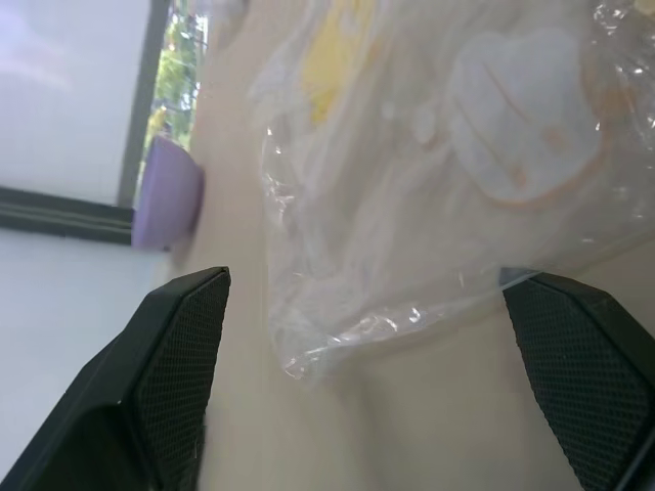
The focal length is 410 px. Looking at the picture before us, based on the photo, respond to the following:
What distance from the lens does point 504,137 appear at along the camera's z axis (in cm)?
10.0

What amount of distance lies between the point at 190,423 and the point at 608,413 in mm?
71

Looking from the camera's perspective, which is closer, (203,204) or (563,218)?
(563,218)

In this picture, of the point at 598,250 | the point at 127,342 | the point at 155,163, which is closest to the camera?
the point at 127,342

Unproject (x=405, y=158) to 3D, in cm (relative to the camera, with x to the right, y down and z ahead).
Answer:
(2.6, -2.9, 13.4)

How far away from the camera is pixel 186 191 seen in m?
0.448

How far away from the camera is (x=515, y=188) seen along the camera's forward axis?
0.098 m

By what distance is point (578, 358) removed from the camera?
7.2 cm

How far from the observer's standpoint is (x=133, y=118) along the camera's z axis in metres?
0.743

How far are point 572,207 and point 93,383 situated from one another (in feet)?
0.319

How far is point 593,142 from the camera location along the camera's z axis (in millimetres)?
84

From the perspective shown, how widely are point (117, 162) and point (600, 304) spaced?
839mm

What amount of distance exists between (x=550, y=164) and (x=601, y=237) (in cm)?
2.0

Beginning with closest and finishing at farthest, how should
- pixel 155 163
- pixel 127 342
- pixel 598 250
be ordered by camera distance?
pixel 127 342 → pixel 598 250 → pixel 155 163

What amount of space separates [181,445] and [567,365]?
2.80 inches

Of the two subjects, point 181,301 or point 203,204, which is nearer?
point 181,301

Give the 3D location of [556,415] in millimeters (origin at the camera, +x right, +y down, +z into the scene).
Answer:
(45, 34, 80)

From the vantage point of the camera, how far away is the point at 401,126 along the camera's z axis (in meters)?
0.136

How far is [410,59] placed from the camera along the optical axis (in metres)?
0.134

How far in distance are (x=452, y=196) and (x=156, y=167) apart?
1.151 ft

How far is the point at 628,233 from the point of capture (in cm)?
8.5

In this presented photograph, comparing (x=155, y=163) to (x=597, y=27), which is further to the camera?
(x=155, y=163)

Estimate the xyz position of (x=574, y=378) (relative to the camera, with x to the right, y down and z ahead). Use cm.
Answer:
(4.5, 2.4, 7.3)
